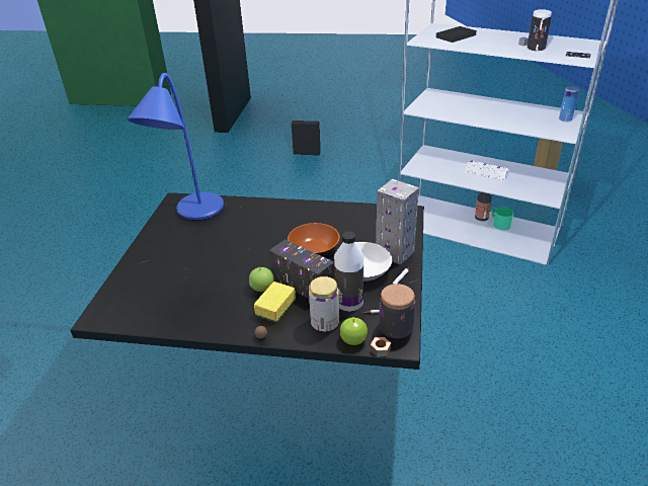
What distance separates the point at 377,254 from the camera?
153.0cm

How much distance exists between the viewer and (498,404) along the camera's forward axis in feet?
6.453

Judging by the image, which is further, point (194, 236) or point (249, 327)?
point (194, 236)

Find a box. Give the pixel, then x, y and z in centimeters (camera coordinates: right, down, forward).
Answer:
[298, 266], at (-6.2, 5.7, 139.4)

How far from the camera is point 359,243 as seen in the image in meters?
1.541

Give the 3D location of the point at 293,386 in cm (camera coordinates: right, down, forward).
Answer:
(-11.0, 51.2, 206.1)

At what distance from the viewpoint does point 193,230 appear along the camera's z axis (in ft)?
5.551

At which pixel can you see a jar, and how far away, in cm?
[324,304], 127.9 cm

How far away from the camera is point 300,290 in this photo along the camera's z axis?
56.57 inches

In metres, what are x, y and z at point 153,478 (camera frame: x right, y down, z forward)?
(-0.528, 0.729, 1.787)

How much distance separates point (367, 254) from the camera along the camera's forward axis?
1541 millimetres

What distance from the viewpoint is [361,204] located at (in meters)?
1.777

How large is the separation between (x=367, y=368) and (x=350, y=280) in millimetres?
873

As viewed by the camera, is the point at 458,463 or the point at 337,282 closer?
the point at 337,282

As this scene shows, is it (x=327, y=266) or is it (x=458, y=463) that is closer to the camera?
(x=327, y=266)

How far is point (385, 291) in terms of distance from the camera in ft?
4.220

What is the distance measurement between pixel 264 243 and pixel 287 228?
0.094 meters

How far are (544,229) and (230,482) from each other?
1.864m

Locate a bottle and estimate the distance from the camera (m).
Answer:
[349,273], 1.321 m

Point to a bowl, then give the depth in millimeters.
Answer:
(315, 237), 1626 millimeters

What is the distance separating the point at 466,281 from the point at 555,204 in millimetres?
491
